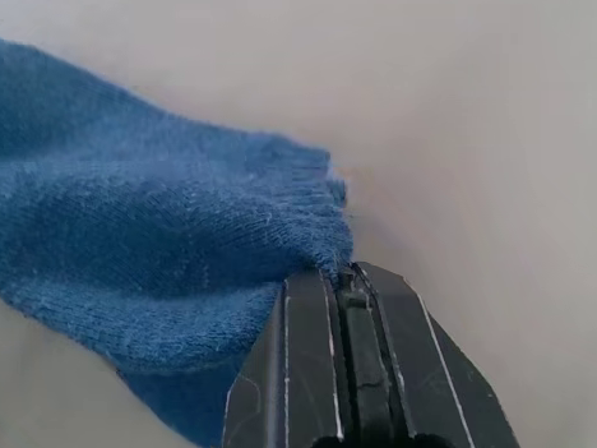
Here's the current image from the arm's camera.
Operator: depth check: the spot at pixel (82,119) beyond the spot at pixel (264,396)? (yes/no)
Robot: yes
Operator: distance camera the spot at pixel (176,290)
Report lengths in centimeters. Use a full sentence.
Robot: The spot at pixel (176,290) appears at a camera distance of 10.6cm.
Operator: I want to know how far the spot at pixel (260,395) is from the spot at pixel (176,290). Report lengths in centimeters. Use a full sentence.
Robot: Measured point to point, the spot at pixel (260,395) and the spot at pixel (176,290) are 5.0cm apart.
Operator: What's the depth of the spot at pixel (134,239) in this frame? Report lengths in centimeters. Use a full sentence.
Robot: The range from the camera to the spot at pixel (134,239) is 10.7cm.
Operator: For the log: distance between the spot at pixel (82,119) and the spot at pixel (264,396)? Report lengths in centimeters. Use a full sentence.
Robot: The distance of the spot at pixel (82,119) from the spot at pixel (264,396) is about 11.5cm.
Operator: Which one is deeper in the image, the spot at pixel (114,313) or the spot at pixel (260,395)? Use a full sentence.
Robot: Of the spot at pixel (260,395) and the spot at pixel (114,313), the camera is farther from the spot at pixel (114,313).
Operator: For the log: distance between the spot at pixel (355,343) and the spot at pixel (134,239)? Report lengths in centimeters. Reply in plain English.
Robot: Straight-line distance, the spot at pixel (355,343) to the spot at pixel (134,239): 6.0cm.
